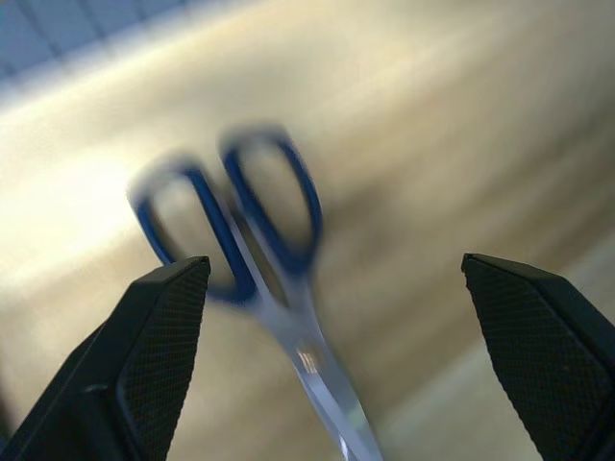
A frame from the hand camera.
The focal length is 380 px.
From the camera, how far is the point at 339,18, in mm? ~221mm
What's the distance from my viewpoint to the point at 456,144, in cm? ~20.6cm
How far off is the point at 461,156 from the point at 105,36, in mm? ~195mm
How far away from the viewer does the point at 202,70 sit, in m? ~0.201m
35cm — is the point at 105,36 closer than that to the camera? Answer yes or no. Yes
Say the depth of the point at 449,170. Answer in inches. ~7.9in
